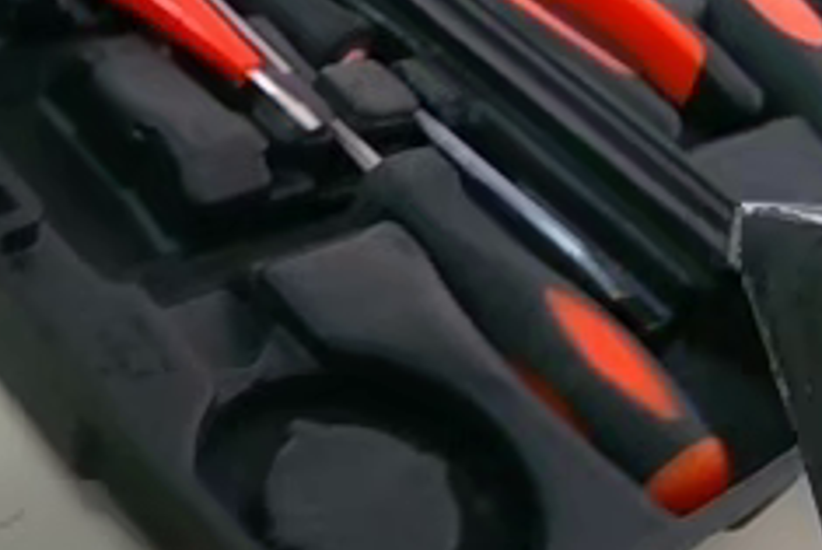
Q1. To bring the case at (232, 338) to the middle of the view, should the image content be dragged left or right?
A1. Right.

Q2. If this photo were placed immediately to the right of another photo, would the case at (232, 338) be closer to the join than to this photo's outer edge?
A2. Yes.

